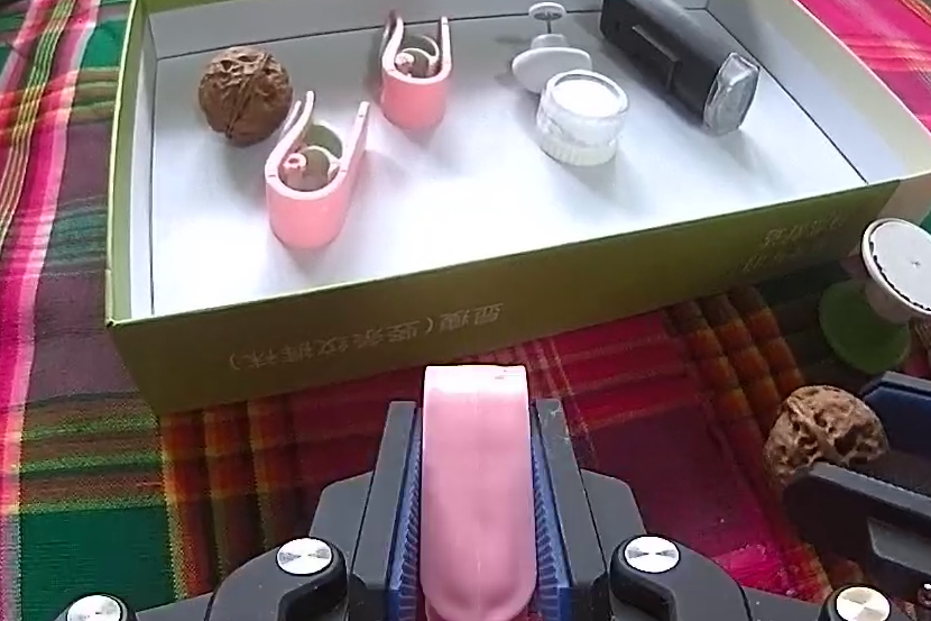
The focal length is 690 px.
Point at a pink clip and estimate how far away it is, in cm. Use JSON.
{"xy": [313, 169], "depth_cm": 18.6}
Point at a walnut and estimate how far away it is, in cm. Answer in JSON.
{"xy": [245, 88], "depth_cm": 18.5}
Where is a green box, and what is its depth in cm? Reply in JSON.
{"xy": [381, 295], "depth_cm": 13.3}
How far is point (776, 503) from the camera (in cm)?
14.3
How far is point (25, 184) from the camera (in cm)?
18.6
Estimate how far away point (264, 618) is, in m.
0.067
